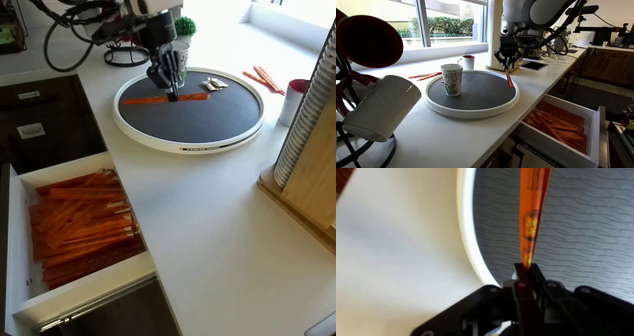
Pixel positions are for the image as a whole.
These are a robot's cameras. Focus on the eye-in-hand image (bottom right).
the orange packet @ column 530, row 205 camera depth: 4.9 inches
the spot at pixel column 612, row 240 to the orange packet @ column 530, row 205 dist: 7.2 inches
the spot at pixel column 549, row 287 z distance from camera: 4.9 inches
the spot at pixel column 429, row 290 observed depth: 13.7 inches
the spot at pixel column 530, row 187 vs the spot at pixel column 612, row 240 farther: The spot at pixel column 612, row 240
